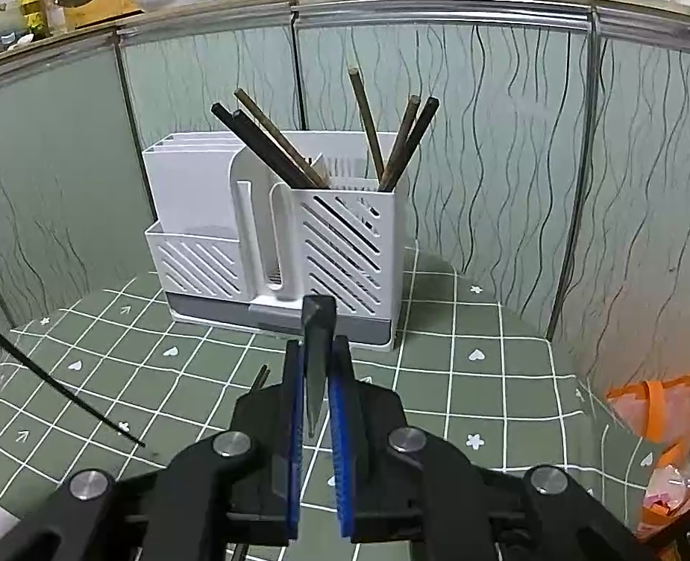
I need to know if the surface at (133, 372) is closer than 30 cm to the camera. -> no
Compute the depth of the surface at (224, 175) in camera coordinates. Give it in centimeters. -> about 38.0 cm
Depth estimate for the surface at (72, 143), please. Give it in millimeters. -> about 784 mm
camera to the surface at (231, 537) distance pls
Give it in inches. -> about 2.7 in
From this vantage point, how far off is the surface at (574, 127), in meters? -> about 0.541 m
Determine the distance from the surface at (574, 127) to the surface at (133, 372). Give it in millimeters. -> about 610 mm
